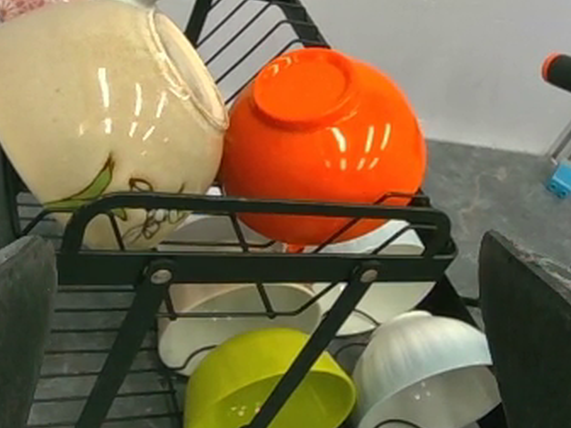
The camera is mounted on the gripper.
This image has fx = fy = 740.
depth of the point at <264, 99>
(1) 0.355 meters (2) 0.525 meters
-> 1
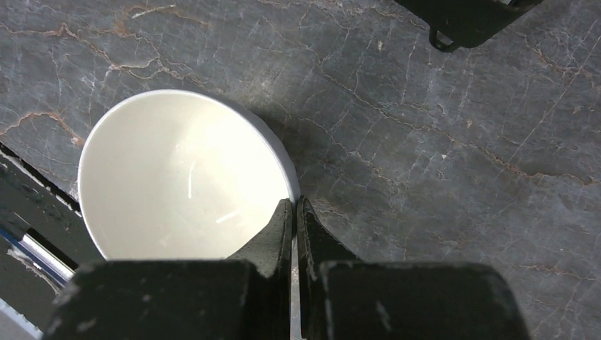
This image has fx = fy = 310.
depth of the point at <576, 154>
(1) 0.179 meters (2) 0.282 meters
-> 1
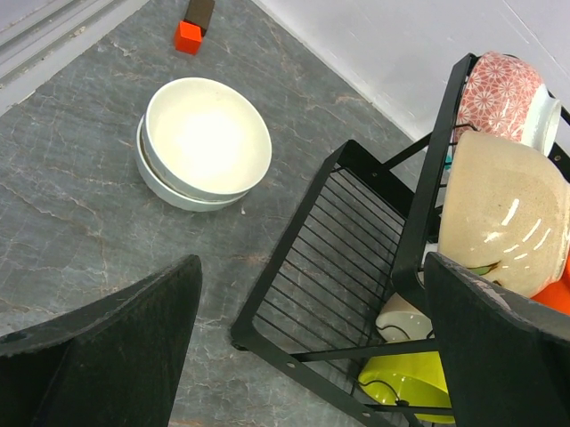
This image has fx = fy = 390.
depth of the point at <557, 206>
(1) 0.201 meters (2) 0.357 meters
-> 1
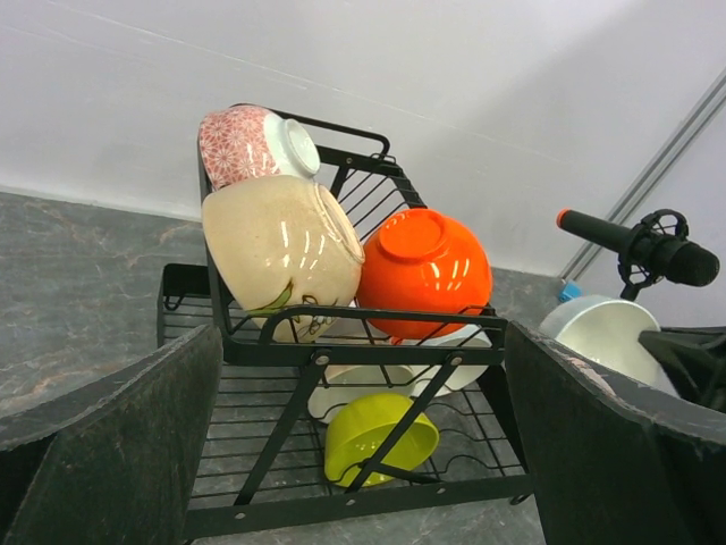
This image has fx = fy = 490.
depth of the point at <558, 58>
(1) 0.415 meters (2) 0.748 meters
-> 2
